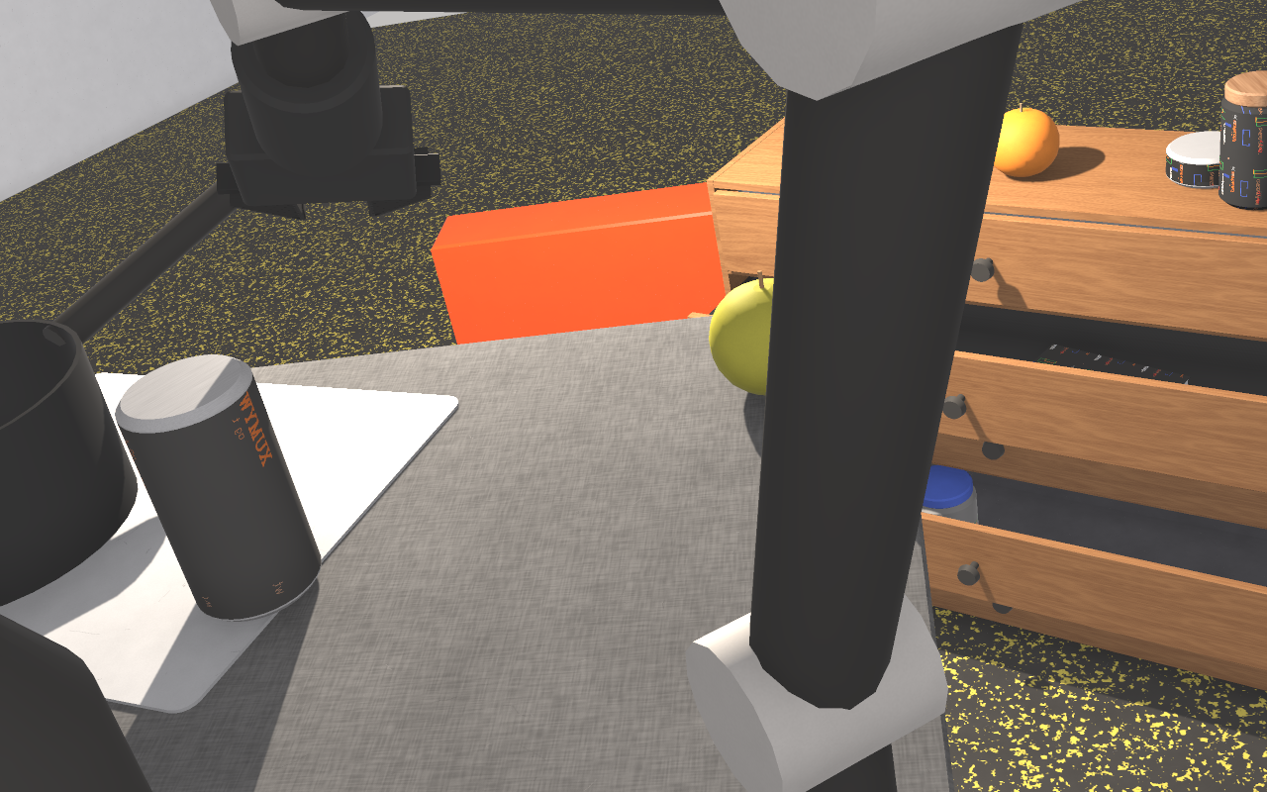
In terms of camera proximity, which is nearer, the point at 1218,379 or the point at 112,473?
the point at 112,473

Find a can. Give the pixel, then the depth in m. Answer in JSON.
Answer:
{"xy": [220, 486], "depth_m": 0.661}

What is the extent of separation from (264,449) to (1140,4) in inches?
150.53

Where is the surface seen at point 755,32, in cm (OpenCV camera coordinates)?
(2.1, -6.2, 24.0)

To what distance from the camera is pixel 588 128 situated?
12.865 ft

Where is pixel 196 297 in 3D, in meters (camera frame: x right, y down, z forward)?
(-1.061, -0.239, 3.410)

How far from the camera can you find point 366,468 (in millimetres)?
809

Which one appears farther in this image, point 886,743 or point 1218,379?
point 1218,379

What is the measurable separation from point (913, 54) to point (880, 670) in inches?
8.25

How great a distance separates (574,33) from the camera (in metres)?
4.741

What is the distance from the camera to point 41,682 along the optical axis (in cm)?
28.9

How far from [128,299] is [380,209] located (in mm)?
199

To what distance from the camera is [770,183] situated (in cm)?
176.6

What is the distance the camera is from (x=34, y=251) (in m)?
3.889

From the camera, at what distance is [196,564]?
2.247ft

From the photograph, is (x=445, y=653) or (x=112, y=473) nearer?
(x=445, y=653)

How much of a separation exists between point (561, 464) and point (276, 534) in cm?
16.5

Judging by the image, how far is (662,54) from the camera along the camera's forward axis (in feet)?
14.312
